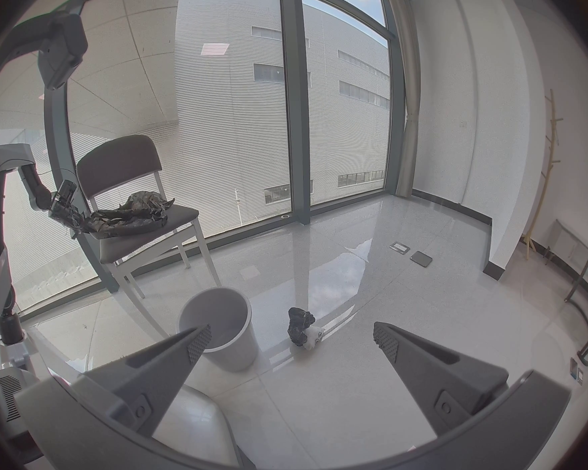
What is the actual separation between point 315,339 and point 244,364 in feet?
0.910

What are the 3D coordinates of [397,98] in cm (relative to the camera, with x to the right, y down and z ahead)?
(123.8, -163.3, 155.8)

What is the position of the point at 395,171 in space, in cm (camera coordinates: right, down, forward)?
(129.8, -81.2, 195.8)

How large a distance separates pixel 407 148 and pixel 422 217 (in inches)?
35.62

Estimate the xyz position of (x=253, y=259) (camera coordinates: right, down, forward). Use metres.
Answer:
(-0.248, 0.146, 1.034)

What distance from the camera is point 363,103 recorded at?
1443mm

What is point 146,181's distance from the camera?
0.799 m

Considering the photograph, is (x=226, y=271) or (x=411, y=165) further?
(x=411, y=165)

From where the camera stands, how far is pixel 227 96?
87.0cm

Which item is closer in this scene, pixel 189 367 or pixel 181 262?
pixel 189 367

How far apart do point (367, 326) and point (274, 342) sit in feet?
1.249

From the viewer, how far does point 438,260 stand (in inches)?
36.47

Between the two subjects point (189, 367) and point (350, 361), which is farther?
point (350, 361)

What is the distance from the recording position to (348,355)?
529mm

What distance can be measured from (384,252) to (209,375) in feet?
3.689

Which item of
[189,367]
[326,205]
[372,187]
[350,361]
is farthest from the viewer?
[372,187]

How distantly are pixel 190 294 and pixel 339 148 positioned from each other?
1638 mm

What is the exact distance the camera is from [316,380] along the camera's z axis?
0.463 metres

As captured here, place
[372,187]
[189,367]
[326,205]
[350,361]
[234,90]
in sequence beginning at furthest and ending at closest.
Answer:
[372,187], [326,205], [234,90], [350,361], [189,367]

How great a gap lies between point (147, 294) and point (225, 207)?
75.0cm

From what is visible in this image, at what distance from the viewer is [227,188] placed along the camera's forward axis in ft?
3.671

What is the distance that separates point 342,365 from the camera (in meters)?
0.501

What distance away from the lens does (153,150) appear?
2.127 ft
